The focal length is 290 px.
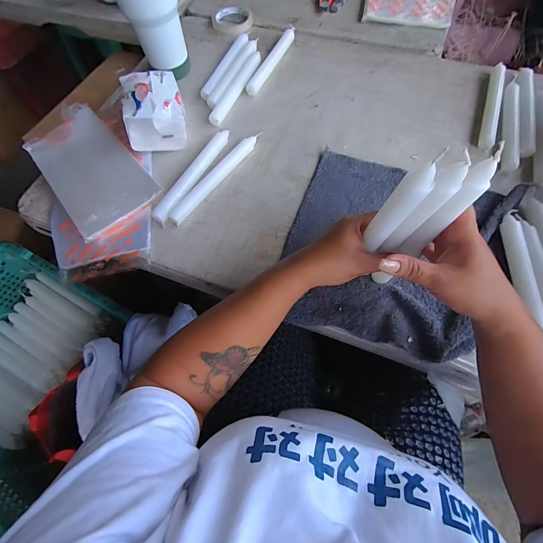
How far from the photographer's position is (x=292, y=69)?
58.5 cm

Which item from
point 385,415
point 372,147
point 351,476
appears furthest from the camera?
point 372,147

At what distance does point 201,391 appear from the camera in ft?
0.977

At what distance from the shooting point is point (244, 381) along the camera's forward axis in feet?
1.589

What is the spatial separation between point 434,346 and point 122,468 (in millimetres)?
327

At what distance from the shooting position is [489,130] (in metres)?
0.477

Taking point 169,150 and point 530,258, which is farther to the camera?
point 169,150

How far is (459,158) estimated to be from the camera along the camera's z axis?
1.610 ft

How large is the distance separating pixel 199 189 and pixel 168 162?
100mm

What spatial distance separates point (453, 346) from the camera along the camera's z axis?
0.333 metres

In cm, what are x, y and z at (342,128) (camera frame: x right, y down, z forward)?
(12.3, -24.9, 50.7)

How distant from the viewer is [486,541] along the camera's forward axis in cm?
20.5

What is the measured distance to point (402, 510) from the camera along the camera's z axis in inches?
8.20

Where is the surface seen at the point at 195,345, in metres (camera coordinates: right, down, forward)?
(-0.079, 0.077, 0.301)

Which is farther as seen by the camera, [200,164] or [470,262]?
[200,164]

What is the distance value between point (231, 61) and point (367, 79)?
26.7 centimetres

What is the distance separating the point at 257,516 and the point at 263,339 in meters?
0.166

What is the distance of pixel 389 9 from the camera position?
625 millimetres

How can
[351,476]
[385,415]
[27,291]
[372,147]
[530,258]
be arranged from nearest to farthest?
1. [351,476]
2. [530,258]
3. [385,415]
4. [372,147]
5. [27,291]

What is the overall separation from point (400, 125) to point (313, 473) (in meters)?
0.540

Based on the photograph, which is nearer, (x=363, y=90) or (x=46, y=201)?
(x=46, y=201)

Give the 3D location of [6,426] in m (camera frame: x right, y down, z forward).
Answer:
(-0.542, 0.316, 0.594)

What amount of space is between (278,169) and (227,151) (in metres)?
0.092
